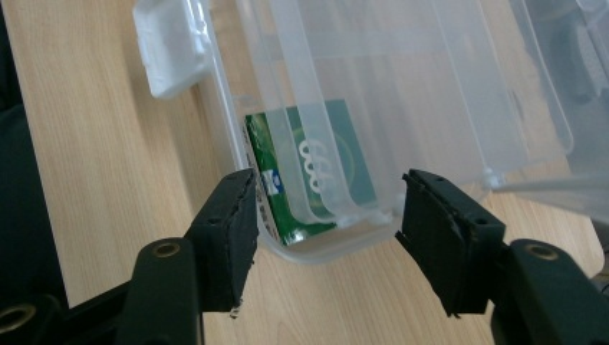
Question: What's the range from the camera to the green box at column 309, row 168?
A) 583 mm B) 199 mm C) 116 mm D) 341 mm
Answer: B

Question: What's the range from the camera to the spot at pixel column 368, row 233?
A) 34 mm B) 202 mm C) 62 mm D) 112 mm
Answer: B

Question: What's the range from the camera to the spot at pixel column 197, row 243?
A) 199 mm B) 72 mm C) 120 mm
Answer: B

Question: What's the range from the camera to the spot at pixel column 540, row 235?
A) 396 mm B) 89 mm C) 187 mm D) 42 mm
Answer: A

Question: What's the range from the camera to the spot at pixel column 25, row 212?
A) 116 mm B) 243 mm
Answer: B

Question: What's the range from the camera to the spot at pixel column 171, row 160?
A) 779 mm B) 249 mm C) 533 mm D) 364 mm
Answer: B

